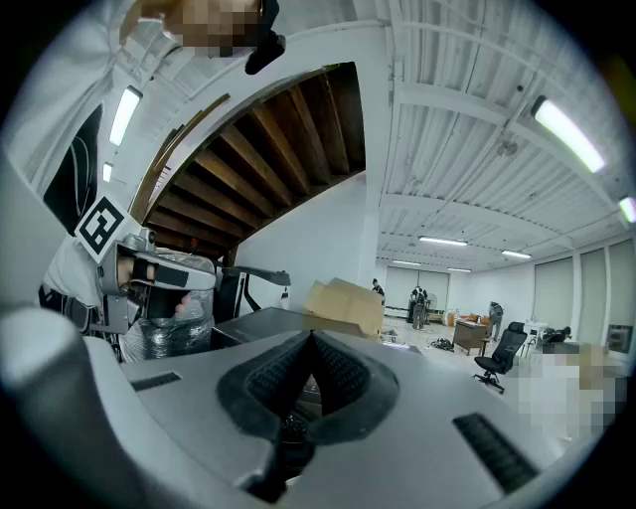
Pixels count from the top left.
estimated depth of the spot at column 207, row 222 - 1.42 meters
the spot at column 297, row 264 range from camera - 1.77 meters
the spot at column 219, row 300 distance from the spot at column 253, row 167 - 1.31 meters
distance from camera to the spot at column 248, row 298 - 1.25 meters
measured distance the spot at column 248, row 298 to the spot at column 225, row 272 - 0.39 meters
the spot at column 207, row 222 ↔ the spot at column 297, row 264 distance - 1.14 meters
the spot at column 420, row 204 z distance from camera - 2.05 meters
